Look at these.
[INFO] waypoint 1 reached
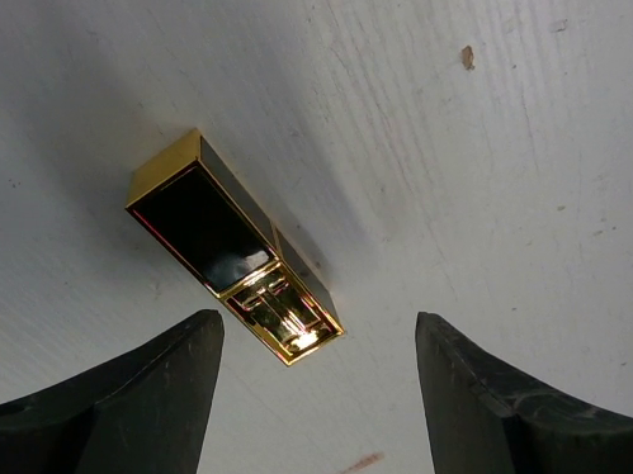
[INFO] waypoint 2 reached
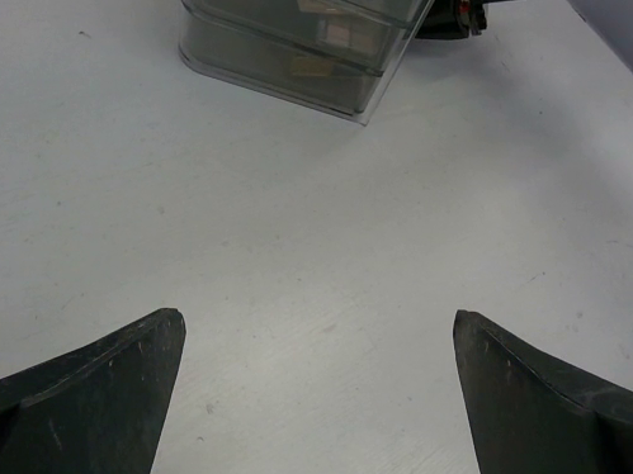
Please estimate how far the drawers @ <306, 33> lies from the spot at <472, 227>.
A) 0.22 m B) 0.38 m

A) 0.22 m

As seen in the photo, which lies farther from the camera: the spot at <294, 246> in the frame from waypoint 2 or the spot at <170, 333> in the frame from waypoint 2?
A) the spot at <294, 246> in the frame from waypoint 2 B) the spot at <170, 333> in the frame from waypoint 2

A) the spot at <294, 246> in the frame from waypoint 2

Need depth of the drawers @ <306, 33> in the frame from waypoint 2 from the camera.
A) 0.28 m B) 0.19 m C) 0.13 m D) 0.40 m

D) 0.40 m

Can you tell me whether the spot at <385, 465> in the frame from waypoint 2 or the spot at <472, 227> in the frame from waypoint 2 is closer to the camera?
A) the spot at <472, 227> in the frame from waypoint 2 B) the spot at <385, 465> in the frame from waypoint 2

B) the spot at <385, 465> in the frame from waypoint 2

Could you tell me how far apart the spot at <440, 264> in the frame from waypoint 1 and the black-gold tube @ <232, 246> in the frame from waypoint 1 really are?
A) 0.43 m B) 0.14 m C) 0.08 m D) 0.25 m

C) 0.08 m

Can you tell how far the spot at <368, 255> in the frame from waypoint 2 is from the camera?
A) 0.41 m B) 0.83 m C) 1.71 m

A) 0.41 m

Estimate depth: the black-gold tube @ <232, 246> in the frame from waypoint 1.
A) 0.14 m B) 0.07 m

A) 0.14 m

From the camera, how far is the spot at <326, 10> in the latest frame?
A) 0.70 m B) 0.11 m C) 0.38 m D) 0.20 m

C) 0.38 m

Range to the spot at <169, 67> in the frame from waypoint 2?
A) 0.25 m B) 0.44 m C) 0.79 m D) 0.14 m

B) 0.44 m

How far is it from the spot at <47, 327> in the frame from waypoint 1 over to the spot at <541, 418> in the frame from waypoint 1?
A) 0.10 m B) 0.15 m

B) 0.15 m

